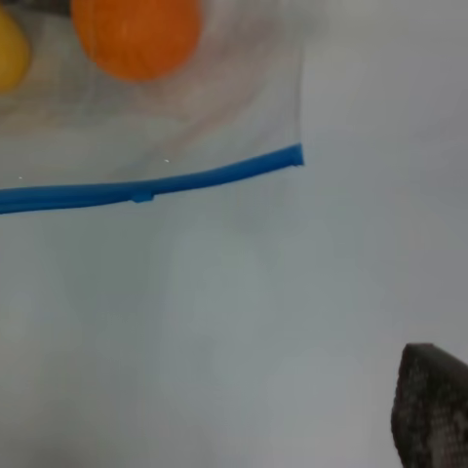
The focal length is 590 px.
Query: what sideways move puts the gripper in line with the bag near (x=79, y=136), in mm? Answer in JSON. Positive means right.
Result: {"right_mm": -49}
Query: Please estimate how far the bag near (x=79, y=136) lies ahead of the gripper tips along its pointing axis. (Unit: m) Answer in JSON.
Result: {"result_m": 0.31}
